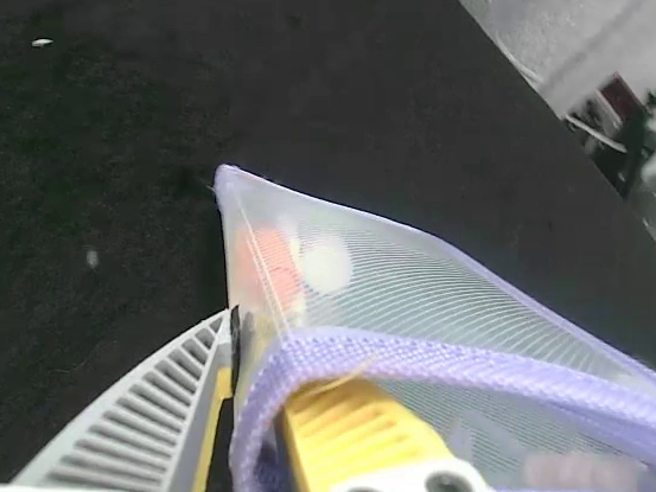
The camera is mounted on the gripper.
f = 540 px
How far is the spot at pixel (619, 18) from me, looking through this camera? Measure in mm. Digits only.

587

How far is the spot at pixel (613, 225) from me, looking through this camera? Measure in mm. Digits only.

448

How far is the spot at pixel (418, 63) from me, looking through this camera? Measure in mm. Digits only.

385

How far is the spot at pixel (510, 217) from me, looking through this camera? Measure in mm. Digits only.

397

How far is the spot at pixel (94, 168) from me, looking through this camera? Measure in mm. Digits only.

267

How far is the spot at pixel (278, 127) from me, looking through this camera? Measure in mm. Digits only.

322

